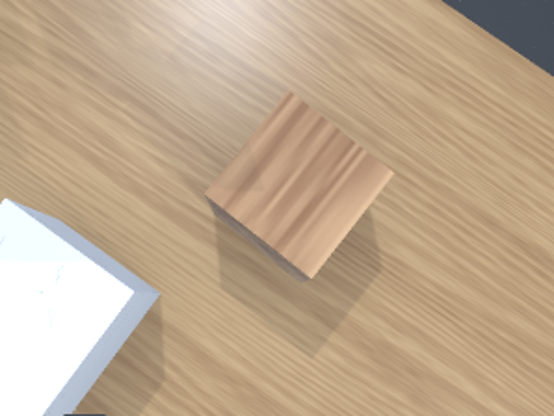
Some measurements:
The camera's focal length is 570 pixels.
### Which lies at a shorter distance from the camera: pixel column 108, row 303 or pixel column 501, row 123?
pixel column 108, row 303

### Does pixel column 268, row 134 lie farther from the camera than pixel column 318, row 36? Reply YES or NO.
NO

### what is distance of the cube at column 296, row 188 to the camera
No need to be exact.
about 19 cm

### Which is nearer to us in this shot, pixel column 79, row 324 or pixel column 426, row 47?
pixel column 79, row 324

